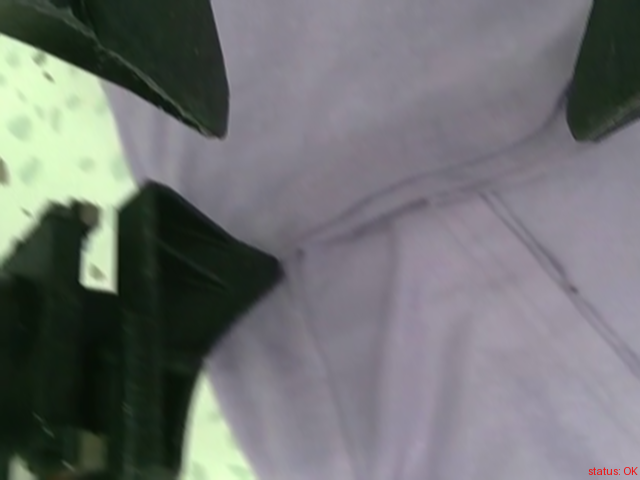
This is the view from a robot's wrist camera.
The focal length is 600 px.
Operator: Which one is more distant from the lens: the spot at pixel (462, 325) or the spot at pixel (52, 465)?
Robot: the spot at pixel (462, 325)
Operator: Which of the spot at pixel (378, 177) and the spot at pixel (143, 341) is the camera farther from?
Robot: the spot at pixel (378, 177)
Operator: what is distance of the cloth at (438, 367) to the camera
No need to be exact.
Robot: about 11 inches
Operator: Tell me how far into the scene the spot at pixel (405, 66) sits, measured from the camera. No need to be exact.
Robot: about 10 inches
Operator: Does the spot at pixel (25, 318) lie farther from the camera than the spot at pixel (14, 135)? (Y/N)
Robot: N
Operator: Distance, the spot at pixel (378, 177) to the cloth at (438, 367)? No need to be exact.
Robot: about 4 inches
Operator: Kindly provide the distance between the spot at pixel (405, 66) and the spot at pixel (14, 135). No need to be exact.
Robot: about 10 inches
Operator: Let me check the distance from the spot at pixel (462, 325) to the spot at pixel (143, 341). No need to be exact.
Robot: about 6 inches
